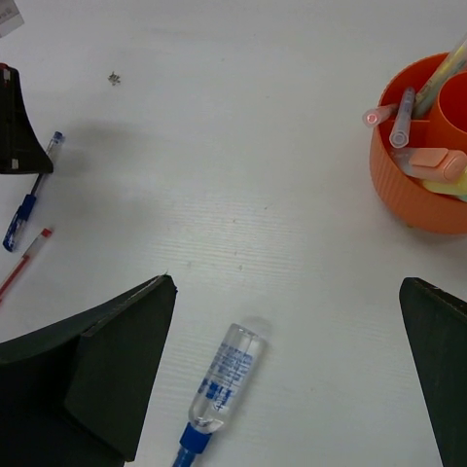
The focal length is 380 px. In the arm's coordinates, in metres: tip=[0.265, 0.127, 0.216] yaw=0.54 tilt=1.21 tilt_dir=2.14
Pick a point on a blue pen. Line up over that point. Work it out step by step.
Blue pen: pixel (12, 237)
Where the gripper would land: (306, 336)
Offset right in the image ≈ -0.314 m
Offset up in the image ≈ 0.104 m
Image right, in the arm's axes = (cos(yaw), sin(yaw)) = (cos(0.54), sin(0.54)) = (0.858, 0.514)
Image up, in the arm's axes = (-sin(yaw), cos(yaw)) = (-0.514, 0.858)
Move = offset right * image right + offset up * image up = -0.314 * (0.858, 0.514) + 0.104 * (-0.514, 0.858) = (-0.323, -0.072) m
New position = tip + move = (0.265, 0.127) + (-0.323, -0.072) = (-0.058, 0.055) m
Distance to move = sqrt((-0.323)^2 + (-0.072)^2) = 0.331 m
Lined up before the move (within 0.02 m)? 0.331 >= 0.02, so no
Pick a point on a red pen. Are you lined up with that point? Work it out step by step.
Red pen: pixel (42, 237)
Where the gripper would land: (306, 336)
Offset right in the image ≈ -0.282 m
Offset up in the image ≈ 0.105 m
Image right, in the arm's axes = (cos(yaw), sin(yaw)) = (cos(0.54), sin(0.54)) = (0.858, 0.514)
Image up, in the arm's axes = (-sin(yaw), cos(yaw)) = (-0.514, 0.858)
Move = offset right * image right + offset up * image up = -0.282 * (0.858, 0.514) + 0.105 * (-0.514, 0.858) = (-0.296, -0.055) m
New position = tip + move = (0.265, 0.127) + (-0.296, -0.055) = (-0.031, 0.072) m
Distance to move = sqrt((-0.296)^2 + (-0.055)^2) = 0.301 m
Lined up (within 0.02 m)? 0.301 >= 0.02, so no
